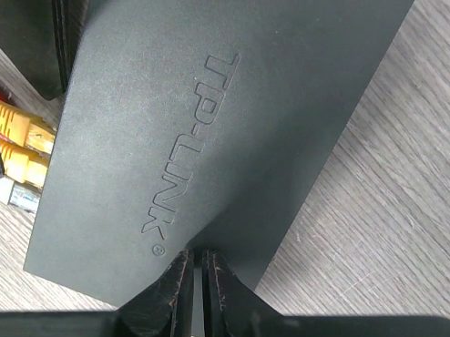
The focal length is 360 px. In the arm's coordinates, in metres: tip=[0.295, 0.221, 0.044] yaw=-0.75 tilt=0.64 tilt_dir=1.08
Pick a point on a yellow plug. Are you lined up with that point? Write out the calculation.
Yellow plug: at (20, 127)
Where the gripper would land if lowered vertically: (198, 261)
Offset right in the picture ~ -0.076 m
Offset up in the picture ~ 0.054 m
Picture right, in the arm's axes = (cos(yaw), sin(yaw)) = (cos(-0.75), sin(-0.75)) = (0.732, -0.682)
Picture up, in the arm's axes = (-sin(yaw), cos(yaw)) = (0.682, 0.732)
Move = offset right * picture right + offset up * picture up = -0.076 * (0.732, -0.682) + 0.054 * (0.682, 0.732) = (-0.019, 0.091) m
Goal = tip + move = (0.295, 0.221) + (-0.019, 0.091) = (0.276, 0.312) m
Length of the move = sqrt((-0.019)**2 + 0.091**2) = 0.093 m
Lined up (within 0.02 m)? 0.093 >= 0.02, so no
